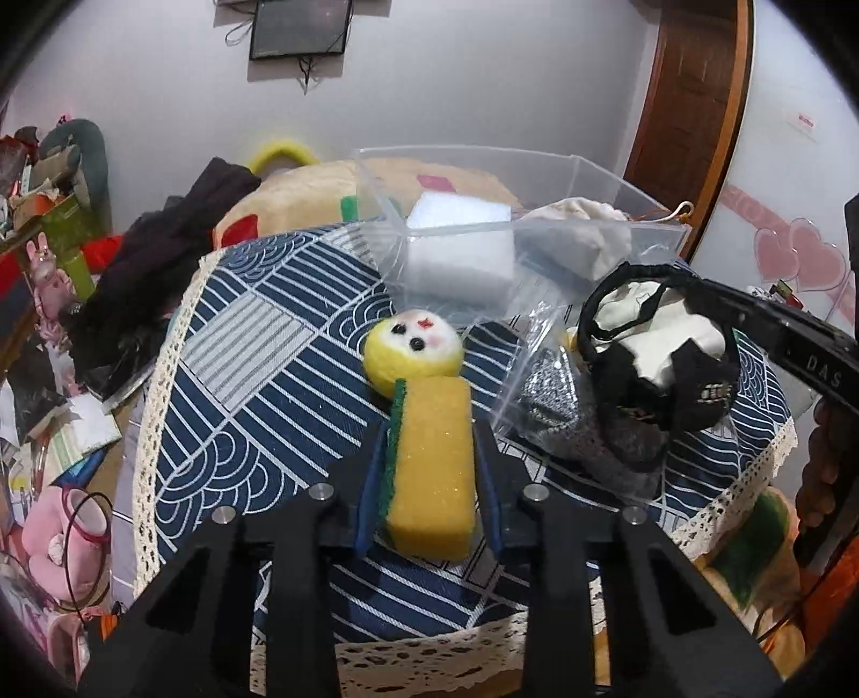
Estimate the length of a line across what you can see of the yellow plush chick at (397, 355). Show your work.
Real size ≈ 4.6 cm
Edges: (364, 367), (456, 334)
Apparent size = √((456 - 364)² + (367 - 334)²) = 98 px
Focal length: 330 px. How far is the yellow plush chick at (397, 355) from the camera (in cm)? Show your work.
Depth = focal length · real size / apparent size = 330 · 4.6 / 98 = 15.5 cm
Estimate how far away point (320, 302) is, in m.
0.206
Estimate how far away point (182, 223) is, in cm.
52.4
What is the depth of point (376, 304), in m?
0.212
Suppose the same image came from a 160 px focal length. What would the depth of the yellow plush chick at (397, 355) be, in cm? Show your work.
Depth = focal length · real size / apparent size = 160 · 4.6 / 98 = 7.5 cm
